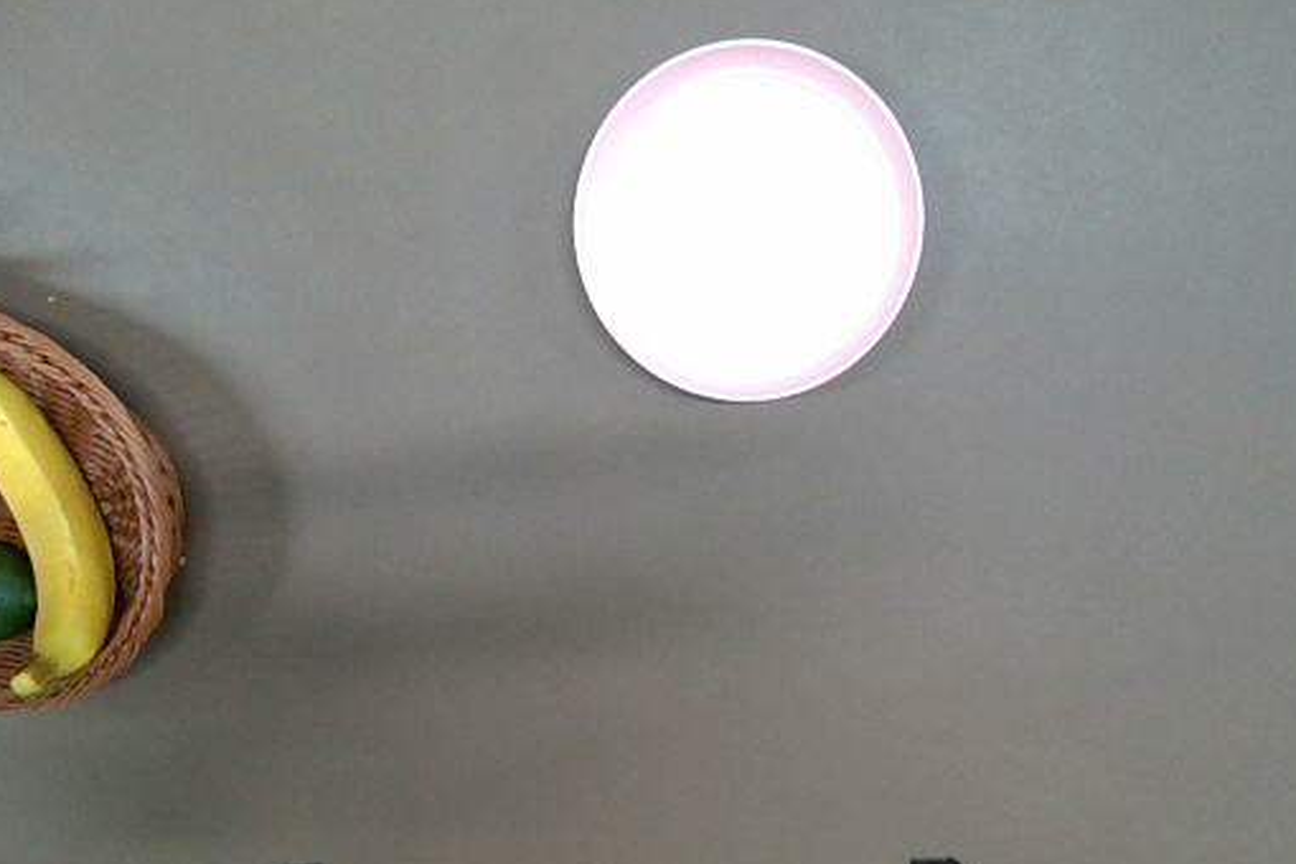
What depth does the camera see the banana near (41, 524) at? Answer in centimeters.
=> 58.5 cm
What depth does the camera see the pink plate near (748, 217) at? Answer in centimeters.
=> 56.5 cm
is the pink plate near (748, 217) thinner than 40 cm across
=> Yes
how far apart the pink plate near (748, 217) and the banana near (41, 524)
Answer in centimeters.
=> 45.8 cm
